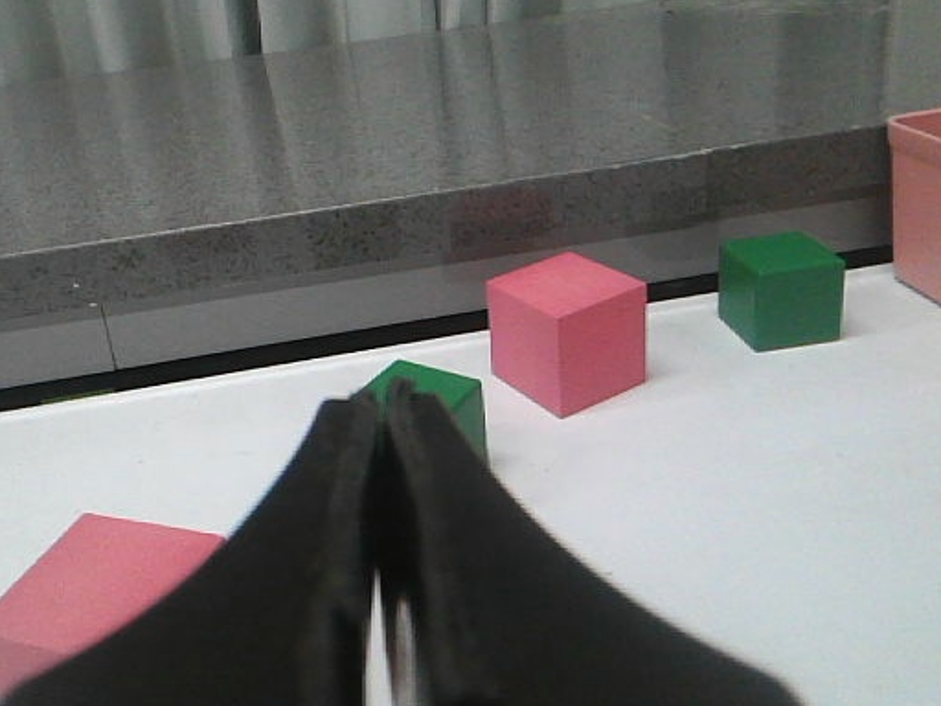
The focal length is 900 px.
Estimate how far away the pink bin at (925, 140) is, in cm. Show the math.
Actual span ≈ 10.7 cm
Opposite edges: (926, 111), (926, 293)
Span in pixels = 293 − 111 = 182 px
Depth = focal length × actual span ÷ span in pixels = 900 × 10.7 ÷ 182 = 52.9 cm
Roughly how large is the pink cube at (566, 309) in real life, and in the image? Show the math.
Actual span ≈ 9.3 cm
Opposite edges: (566, 252), (566, 414)
Span in pixels = 414 − 252 = 162 px
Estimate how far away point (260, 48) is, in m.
1.129
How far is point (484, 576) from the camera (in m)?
0.074
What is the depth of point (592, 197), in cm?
54.2
